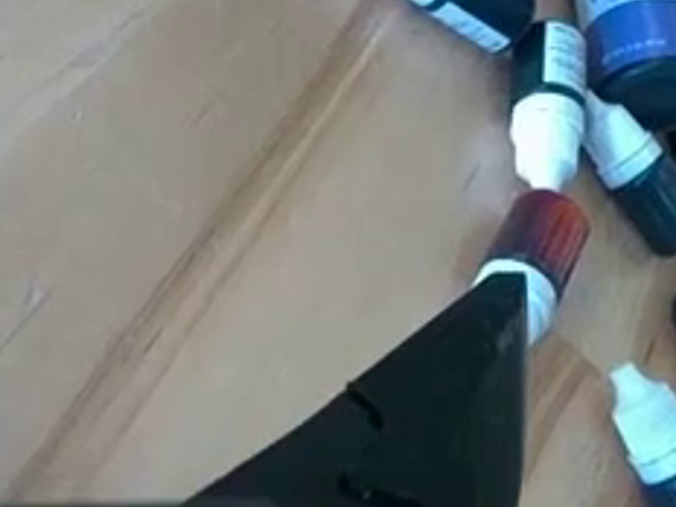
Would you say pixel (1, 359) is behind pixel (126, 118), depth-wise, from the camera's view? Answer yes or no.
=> No.
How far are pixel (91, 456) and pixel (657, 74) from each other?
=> 6.0 in.
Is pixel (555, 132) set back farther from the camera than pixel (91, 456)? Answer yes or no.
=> Yes.
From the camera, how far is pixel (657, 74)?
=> 8.8 in.
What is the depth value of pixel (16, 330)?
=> 5.9 in.
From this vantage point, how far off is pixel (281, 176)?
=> 7.2 in.
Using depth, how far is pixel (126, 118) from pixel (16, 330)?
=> 1.6 in.
